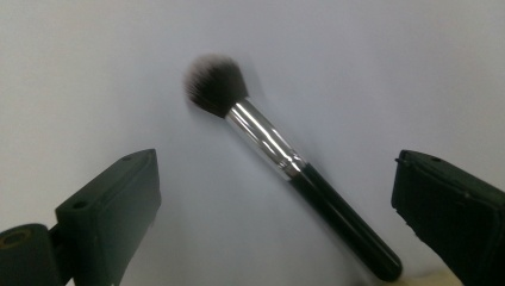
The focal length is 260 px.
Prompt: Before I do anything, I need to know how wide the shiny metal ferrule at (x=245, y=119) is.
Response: 1.6 centimeters

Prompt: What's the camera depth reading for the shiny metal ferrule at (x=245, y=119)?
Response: 14.3 centimeters

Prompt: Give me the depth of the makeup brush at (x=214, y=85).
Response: 13.9 centimeters

